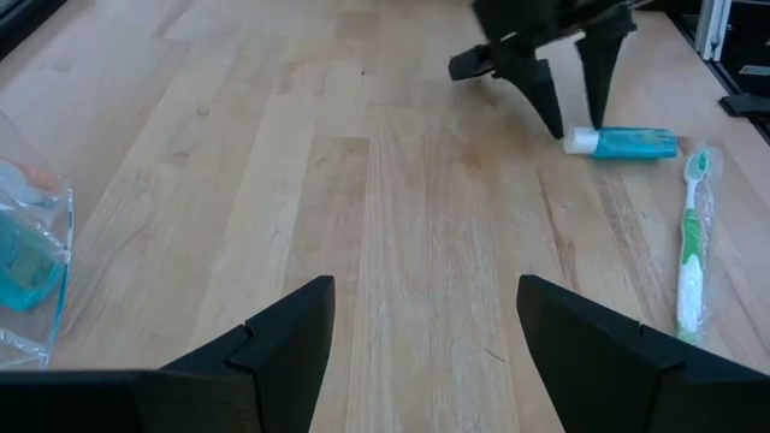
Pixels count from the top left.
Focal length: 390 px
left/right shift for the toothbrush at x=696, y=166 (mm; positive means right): 246
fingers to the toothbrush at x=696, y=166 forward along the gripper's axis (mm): 222
